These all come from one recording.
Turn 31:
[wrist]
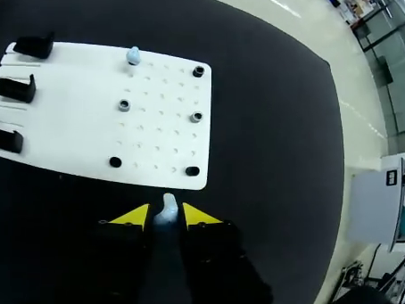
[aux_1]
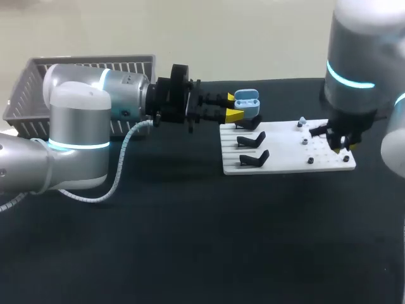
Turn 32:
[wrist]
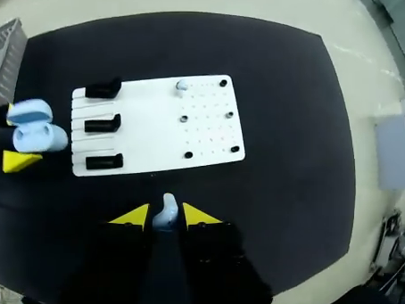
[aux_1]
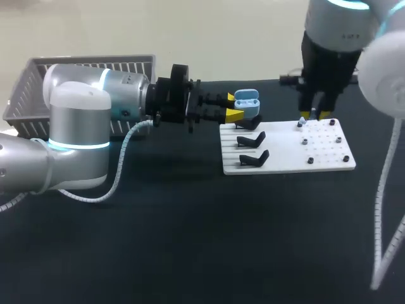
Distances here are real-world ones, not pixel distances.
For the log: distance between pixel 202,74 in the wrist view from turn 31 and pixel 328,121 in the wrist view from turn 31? 32.2 cm
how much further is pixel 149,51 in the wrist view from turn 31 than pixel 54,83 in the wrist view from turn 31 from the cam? 5.6 cm
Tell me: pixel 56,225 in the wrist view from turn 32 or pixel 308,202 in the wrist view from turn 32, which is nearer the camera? Pixel 56,225 in the wrist view from turn 32
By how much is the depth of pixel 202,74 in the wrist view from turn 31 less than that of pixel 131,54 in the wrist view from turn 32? 9.0 cm
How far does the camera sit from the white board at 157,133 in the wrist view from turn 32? 29.9 cm
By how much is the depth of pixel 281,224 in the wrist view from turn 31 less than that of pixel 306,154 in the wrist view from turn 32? 10.7 cm
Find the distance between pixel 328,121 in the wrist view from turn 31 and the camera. 35.5 cm
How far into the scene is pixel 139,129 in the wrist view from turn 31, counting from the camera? 19.0 cm
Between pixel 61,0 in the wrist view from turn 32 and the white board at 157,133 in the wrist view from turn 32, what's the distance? 36.8 cm
